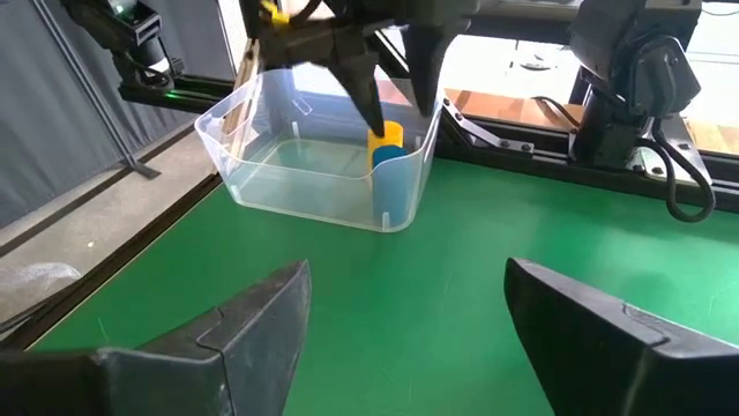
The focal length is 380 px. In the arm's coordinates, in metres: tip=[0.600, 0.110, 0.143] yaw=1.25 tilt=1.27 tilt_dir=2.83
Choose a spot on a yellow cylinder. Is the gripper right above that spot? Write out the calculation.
Yellow cylinder: pixel (394, 128)
Going straight down, the gripper lands: below the image
Gap right in the image ~ 0.001 m
Gap up in the image ~ 0.220 m
Image right, in the arm's axes = (cos(yaw), sin(yaw)) = (cos(1.25), sin(1.25)) = (0.315, 0.949)
Image up, in the arm's axes = (-sin(yaw), cos(yaw)) = (-0.949, 0.315)
Move = gap right * image right + gap up * image up = 0.001 * (0.315, 0.949) + 0.220 * (-0.949, 0.315) = (-0.208, 0.070) m
New position = tip + move = (0.600, 0.110) + (-0.208, 0.070) = (0.392, 0.180) m
Distance to move = sqrt((-0.208)**2 + 0.070**2) = 0.219 m
Lined up (within 0.02 m)? 0.219 >= 0.02, so no
